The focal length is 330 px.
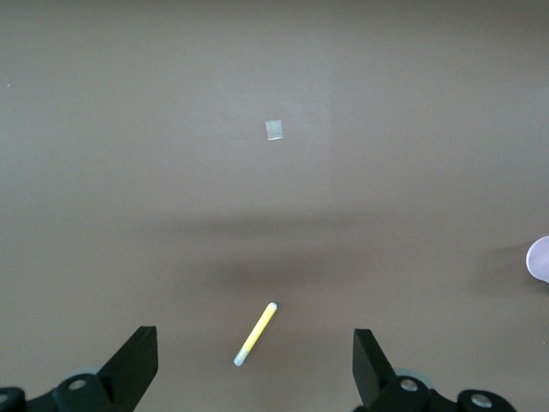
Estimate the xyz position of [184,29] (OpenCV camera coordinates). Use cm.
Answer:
(-14.4, -27.7, 50.8)

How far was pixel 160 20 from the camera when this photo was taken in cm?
50.6

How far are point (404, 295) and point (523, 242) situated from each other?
0.737 ft

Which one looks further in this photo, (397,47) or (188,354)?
(188,354)

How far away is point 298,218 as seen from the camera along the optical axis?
21.95 inches

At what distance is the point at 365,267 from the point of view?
1.879ft

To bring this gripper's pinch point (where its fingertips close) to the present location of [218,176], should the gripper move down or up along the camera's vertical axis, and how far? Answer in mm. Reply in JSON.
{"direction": "up", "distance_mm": 117}

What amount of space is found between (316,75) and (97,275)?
494mm

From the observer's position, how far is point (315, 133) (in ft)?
1.76

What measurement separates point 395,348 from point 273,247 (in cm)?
29.1

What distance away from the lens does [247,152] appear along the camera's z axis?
21.23 inches

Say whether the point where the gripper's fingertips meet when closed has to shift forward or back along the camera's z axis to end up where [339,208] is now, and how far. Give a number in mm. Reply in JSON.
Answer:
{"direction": "forward", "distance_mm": 392}

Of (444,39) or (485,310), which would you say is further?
(485,310)

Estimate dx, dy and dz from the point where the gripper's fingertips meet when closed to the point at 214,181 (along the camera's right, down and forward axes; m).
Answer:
(-0.092, -0.108, 0.382)

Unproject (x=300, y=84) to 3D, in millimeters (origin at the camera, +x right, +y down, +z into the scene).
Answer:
(37, -198, 524)

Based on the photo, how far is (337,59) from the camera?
1.704 ft

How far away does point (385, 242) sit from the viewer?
566 millimetres

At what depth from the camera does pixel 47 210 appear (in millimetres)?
549

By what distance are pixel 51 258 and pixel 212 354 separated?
1.062 feet

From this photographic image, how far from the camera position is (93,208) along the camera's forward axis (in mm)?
550

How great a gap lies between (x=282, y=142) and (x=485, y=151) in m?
0.34

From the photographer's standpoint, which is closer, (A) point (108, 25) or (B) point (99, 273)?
(A) point (108, 25)

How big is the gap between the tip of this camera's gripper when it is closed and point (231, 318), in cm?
44.4

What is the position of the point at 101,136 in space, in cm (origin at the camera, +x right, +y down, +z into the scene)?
(-28.2, -11.9, 53.1)

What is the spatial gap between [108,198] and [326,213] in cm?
36.2
